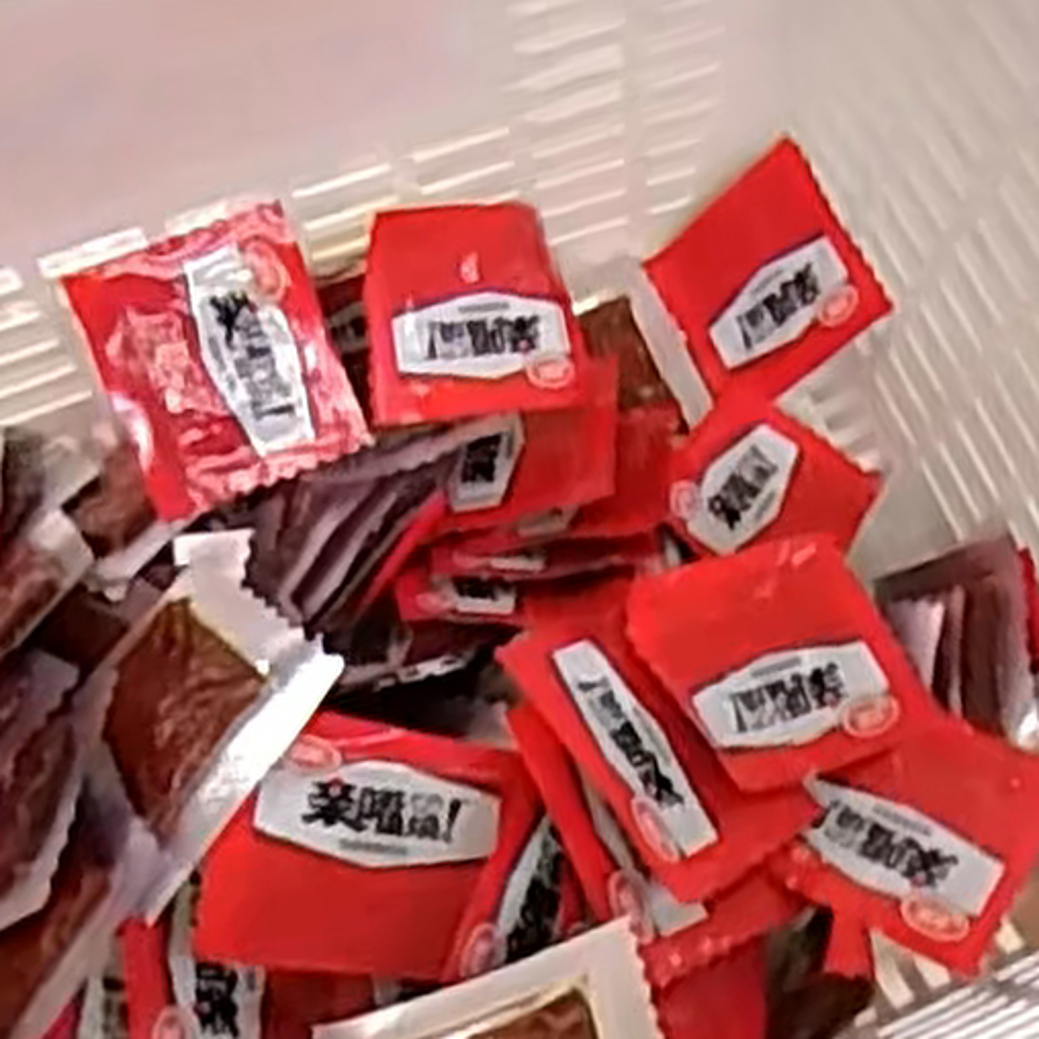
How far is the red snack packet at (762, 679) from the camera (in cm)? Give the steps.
Edges: (702, 559), (830, 772)
Physical span ≈ 6.4 cm
Span in pixels = sqrt((830 - 702)^2 + (772 - 559)^2) = 249 px
Focal length ≈ 1600 px
Depth = focal length * physical span / span in pixels = 1600 * 6.4 / 249 = 41.1 cm
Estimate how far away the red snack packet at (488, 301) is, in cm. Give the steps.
Edges: (470, 202), (470, 418)
Physical span ≈ 6.2 cm
Span in pixels = 418 - 202 = 216 px
Depth = focal length * physical span / span in pixels = 1600 * 6.2 / 216 = 45.9 cm
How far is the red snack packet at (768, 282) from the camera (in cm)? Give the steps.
Edges: (711, 199), (816, 371)
Physical span ≈ 6.2 cm
Span in pixels = sqrt((816 - 711)^2 + (371 - 199)^2) = 202 px
Depth = focal length * physical span / span in pixels = 1600 * 6.2 / 202 = 49.1 cm
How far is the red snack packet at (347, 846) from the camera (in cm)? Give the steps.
Edges: (211, 846), (527, 846)
Physical span ≈ 7.3 cm
Span in pixels = 527 - 211 = 316 px
Depth = focal length * physical span / span in pixels = 1600 * 7.3 / 316 = 37.0 cm
